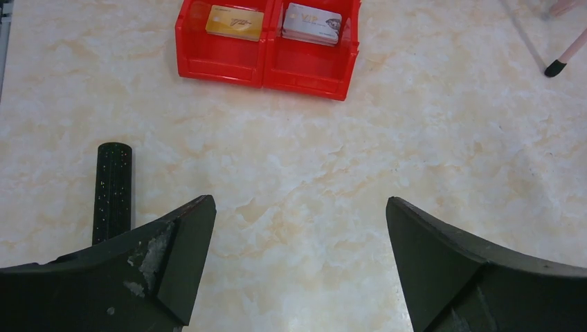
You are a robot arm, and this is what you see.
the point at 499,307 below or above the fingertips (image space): below
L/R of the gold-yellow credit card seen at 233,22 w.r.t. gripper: left
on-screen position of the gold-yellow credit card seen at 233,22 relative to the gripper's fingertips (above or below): above
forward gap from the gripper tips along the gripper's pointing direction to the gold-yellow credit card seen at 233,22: 41.1 centimetres
